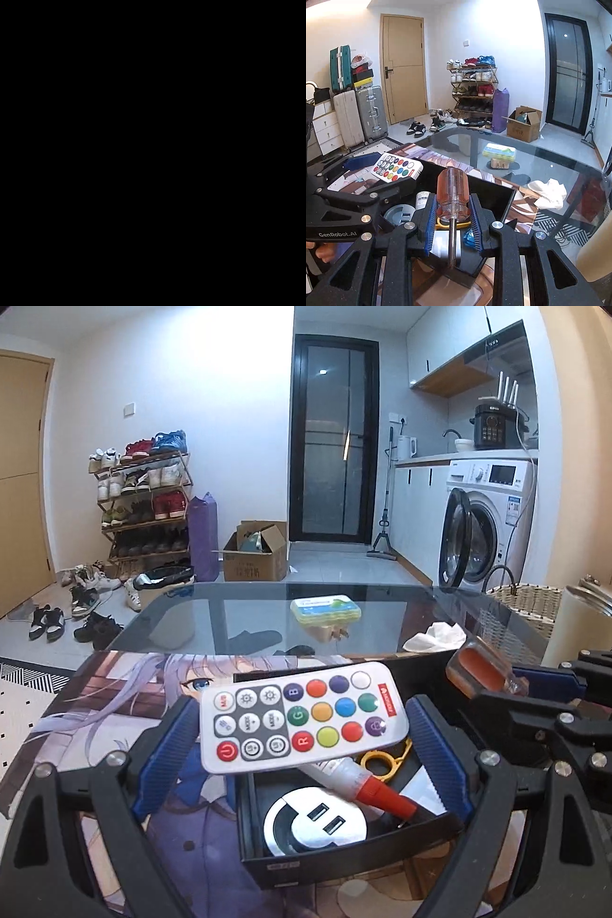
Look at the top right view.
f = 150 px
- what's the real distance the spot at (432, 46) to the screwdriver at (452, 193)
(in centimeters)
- 299.5 cm
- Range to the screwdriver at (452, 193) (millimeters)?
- 111 mm
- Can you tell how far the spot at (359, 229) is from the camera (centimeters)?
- 6.7 cm
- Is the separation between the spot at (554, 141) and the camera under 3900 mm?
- yes
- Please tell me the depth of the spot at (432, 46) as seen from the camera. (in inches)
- 86.2 in
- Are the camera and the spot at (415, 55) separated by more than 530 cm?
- no
